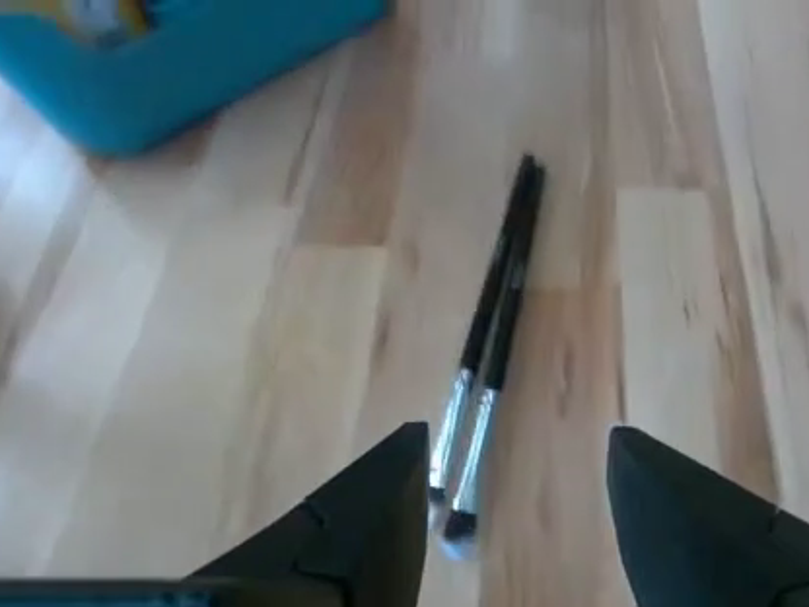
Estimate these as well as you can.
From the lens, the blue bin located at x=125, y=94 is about 252 mm away.
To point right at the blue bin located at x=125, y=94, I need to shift 148 mm left and 68 mm up.
